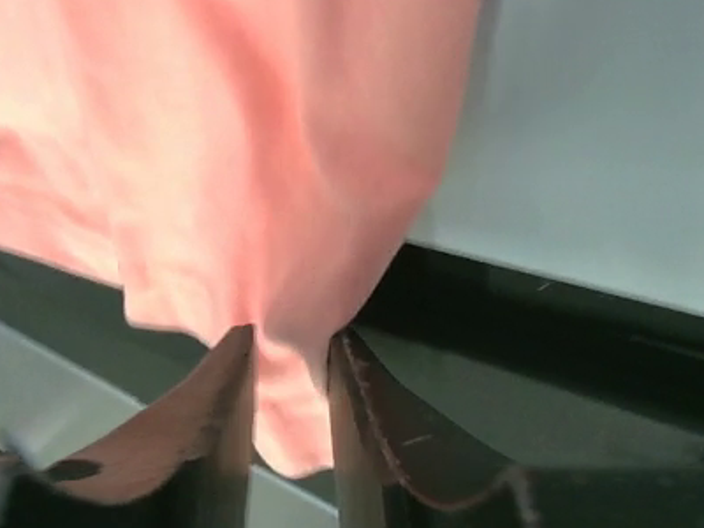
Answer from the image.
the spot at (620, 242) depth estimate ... 130 millimetres
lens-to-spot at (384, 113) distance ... 154 millimetres
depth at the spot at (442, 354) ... 177 millimetres
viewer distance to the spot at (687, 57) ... 103 millimetres
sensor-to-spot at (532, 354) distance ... 162 millimetres
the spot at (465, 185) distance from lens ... 150 millimetres
